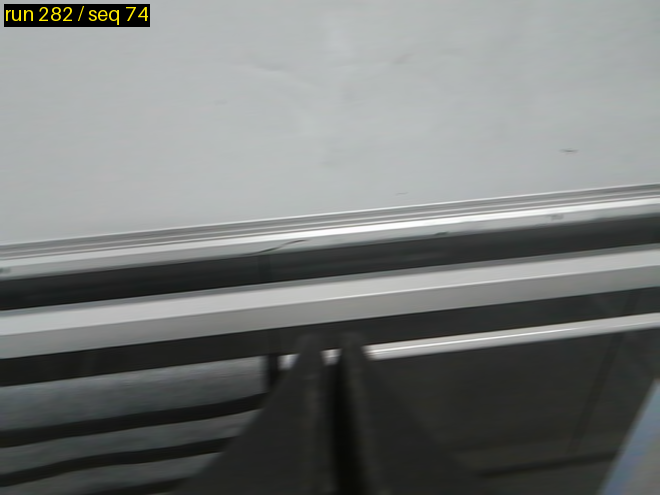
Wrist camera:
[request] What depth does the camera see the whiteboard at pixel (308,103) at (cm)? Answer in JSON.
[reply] {"value_cm": 21.0}
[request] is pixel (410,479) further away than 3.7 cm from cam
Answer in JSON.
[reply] {"value": true}
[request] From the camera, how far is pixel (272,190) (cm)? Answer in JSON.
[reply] {"value_cm": 23.1}
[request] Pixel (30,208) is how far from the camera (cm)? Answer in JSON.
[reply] {"value_cm": 22.2}
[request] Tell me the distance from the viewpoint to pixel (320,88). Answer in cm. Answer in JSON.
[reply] {"value_cm": 20.7}
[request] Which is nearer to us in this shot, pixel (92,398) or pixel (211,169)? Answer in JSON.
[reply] {"value": "pixel (211,169)"}
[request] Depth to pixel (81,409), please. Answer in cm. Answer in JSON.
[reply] {"value_cm": 29.3}
